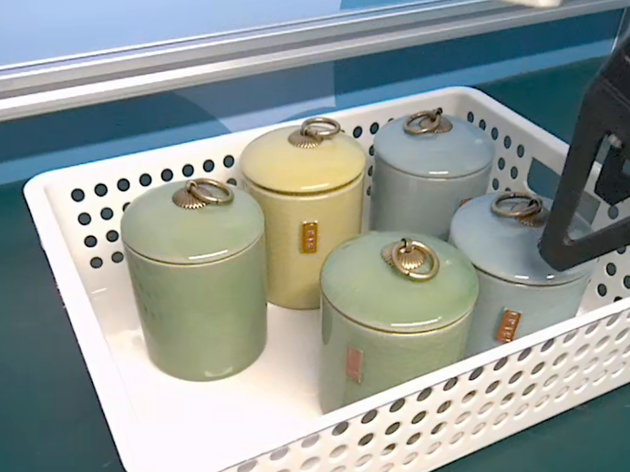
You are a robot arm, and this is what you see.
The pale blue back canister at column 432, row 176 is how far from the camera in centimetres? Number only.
39.5
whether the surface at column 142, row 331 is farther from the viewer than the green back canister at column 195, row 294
yes
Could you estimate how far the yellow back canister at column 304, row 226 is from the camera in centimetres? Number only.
39.0
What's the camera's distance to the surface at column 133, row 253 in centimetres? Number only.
33.0
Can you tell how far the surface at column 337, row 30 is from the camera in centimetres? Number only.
62.4
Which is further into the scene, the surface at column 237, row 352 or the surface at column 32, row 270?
surface at column 32, row 270
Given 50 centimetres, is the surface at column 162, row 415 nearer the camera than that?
yes
